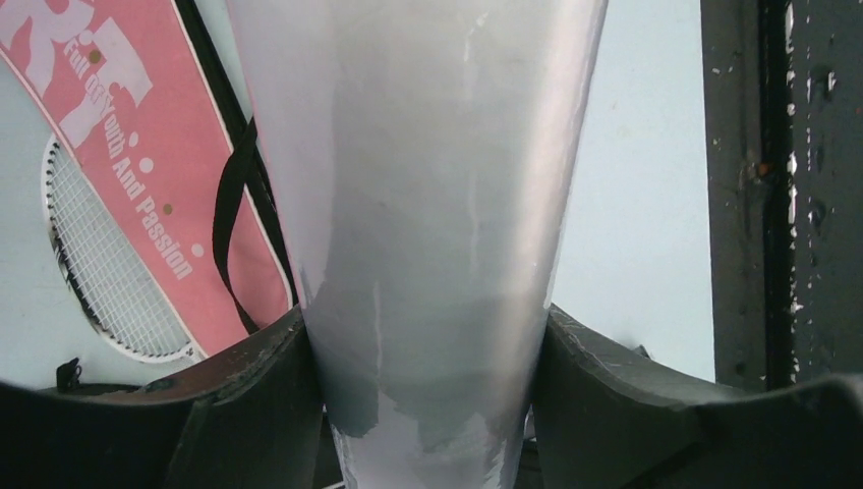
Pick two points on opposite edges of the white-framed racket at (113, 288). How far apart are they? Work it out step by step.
True size ≈ 21.3 cm
Edge pixels: (41, 180), (163, 363)
Size in pixels = √((163 − 41)² + (363 − 180)²) = 220 px
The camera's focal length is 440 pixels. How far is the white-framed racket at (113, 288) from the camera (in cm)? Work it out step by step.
Distance from the camera = focal length × true size ÷ size in pixels = 440 × 21.3 ÷ 220 = 42.6 cm
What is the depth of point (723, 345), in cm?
27.2
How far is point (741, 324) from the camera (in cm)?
26.8
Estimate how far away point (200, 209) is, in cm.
33.2
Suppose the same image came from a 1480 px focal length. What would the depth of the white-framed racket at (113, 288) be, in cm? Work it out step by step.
Distance from the camera = focal length × true size ÷ size in pixels = 1480 × 21.3 ÷ 220 = 143.3 cm
